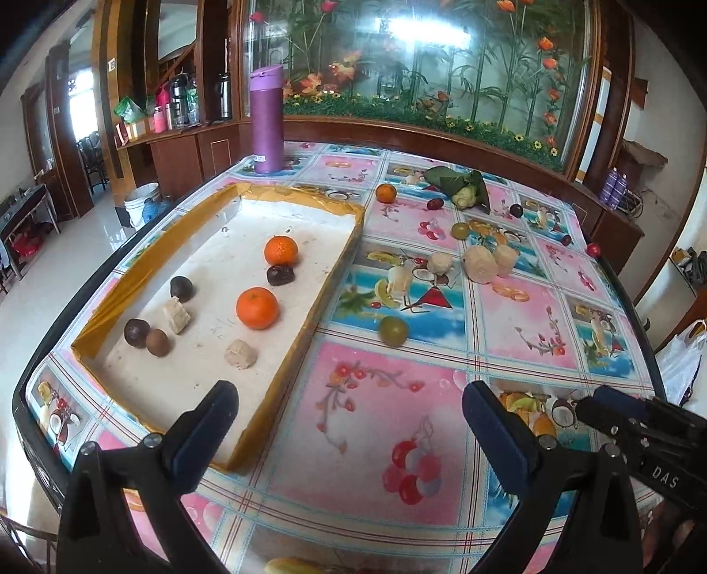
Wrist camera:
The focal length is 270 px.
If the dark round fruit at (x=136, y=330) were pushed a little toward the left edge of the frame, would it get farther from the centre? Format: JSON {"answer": "yes"}
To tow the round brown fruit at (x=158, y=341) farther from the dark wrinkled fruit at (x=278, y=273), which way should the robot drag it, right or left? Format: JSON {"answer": "left"}
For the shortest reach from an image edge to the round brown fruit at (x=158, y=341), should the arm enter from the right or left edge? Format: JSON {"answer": "left"}
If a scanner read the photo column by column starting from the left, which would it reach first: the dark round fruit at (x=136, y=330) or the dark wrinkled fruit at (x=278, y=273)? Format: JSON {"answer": "the dark round fruit"}
